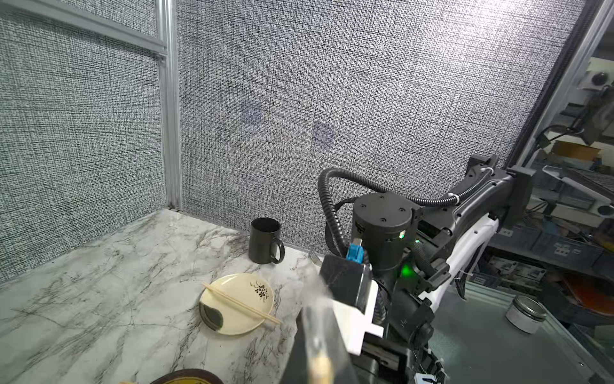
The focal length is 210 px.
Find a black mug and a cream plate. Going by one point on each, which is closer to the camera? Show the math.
Black mug: pixel (265, 253), depth: about 57.4 cm
Cream plate: pixel (246, 287), depth: about 49.7 cm
Compare the depths: 49.7 < 57.4
Closer to the camera: cream plate
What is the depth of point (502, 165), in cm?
57.2
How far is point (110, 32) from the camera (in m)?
0.490
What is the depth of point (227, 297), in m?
0.455
